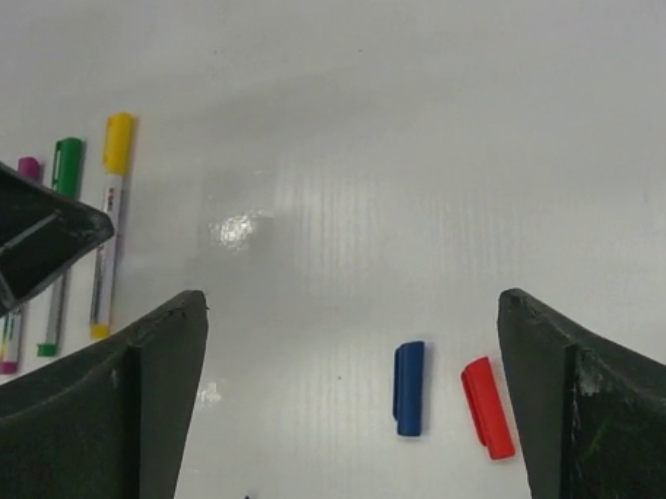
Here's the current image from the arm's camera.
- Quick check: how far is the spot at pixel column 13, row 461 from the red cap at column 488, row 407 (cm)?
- 20.4 centimeters
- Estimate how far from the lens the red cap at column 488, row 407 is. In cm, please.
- 23.9 centimeters
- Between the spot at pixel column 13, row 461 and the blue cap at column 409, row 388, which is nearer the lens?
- The spot at pixel column 13, row 461
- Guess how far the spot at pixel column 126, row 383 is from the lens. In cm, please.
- 9.9 centimeters
